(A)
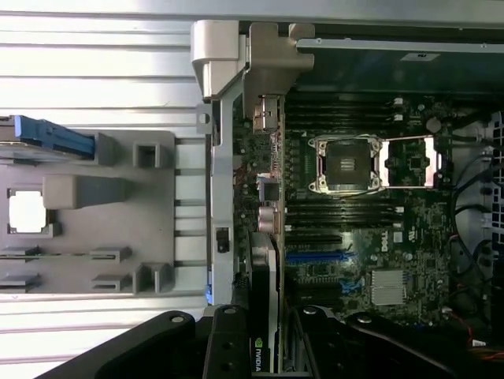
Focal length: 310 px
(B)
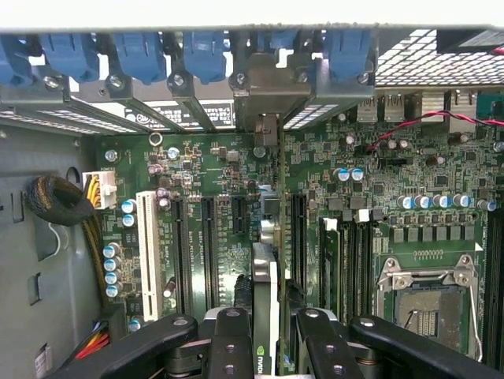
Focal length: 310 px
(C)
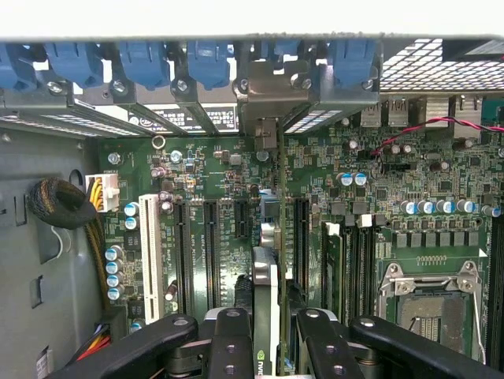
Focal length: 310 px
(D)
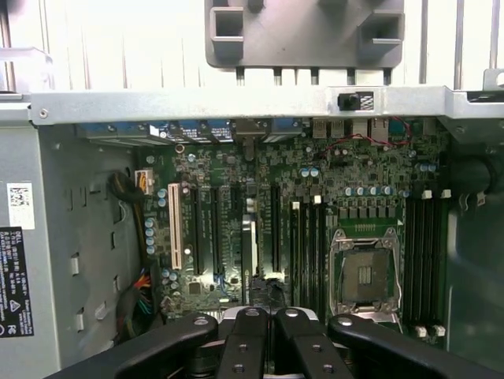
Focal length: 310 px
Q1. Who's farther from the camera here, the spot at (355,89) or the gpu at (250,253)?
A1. the gpu at (250,253)

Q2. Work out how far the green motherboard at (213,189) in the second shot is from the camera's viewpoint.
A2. around 21 centimetres

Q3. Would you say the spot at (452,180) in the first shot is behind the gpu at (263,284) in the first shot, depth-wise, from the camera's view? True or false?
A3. true

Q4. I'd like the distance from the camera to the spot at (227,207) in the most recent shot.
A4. around 32 centimetres

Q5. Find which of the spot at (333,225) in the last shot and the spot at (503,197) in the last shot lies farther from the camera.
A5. the spot at (333,225) in the last shot

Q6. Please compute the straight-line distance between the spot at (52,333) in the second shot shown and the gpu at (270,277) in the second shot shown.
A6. around 13 centimetres

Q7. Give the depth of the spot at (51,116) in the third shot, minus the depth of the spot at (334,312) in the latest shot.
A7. -22 centimetres

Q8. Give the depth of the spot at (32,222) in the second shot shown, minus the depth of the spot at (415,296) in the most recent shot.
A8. -18 centimetres

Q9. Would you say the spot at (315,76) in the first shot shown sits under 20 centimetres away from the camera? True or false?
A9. false

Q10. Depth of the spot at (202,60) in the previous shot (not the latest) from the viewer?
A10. around 9 centimetres

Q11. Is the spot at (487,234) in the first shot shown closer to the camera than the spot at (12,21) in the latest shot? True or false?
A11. false

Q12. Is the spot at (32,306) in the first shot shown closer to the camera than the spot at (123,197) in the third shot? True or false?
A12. false

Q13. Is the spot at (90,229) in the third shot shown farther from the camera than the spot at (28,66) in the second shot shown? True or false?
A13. true

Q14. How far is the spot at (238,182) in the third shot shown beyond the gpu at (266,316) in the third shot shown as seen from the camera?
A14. around 7 centimetres

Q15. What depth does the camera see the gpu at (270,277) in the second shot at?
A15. around 13 centimetres

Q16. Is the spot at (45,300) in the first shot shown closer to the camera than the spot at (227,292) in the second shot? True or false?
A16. false

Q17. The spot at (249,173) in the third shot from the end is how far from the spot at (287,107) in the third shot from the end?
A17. around 9 centimetres

